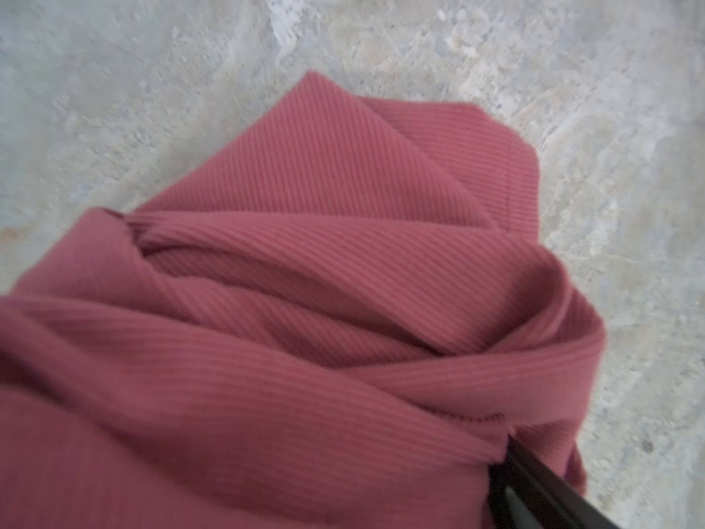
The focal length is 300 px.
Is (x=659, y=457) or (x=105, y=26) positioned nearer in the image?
(x=105, y=26)

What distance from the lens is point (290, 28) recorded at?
0.10m

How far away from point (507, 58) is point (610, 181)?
0.06 meters

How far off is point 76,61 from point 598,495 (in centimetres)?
23.6

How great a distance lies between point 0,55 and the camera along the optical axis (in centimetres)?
8.9

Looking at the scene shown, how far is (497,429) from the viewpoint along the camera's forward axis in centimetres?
7.7

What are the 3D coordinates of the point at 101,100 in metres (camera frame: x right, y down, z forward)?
(-0.083, -0.050, 0.094)

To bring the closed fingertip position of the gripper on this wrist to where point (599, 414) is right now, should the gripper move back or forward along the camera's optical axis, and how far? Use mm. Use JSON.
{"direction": "forward", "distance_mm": 26}

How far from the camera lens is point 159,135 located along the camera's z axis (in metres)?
0.10

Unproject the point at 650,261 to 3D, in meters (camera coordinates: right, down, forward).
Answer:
(0.115, -0.001, 0.122)

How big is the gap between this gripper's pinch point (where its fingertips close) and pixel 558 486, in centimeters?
5.8

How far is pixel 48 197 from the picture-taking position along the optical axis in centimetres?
9.1

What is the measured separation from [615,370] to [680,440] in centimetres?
3.9

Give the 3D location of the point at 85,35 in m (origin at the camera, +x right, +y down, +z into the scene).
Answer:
(-0.087, -0.070, 0.093)

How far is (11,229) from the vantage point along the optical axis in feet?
0.29

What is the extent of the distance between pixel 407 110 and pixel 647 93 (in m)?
0.10

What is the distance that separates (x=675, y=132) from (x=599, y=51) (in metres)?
0.04

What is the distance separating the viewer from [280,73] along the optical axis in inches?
4.01

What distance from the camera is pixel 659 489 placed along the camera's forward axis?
122 mm

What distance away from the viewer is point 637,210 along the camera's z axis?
4.77 inches

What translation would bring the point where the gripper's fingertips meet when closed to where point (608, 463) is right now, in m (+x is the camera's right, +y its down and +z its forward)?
(0.105, 0.020, 0.026)

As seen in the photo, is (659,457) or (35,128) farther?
(659,457)

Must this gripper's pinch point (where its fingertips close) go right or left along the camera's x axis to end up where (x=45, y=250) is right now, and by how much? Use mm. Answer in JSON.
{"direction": "left", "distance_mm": 94}

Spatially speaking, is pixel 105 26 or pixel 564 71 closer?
pixel 105 26

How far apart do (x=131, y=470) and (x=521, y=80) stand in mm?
161
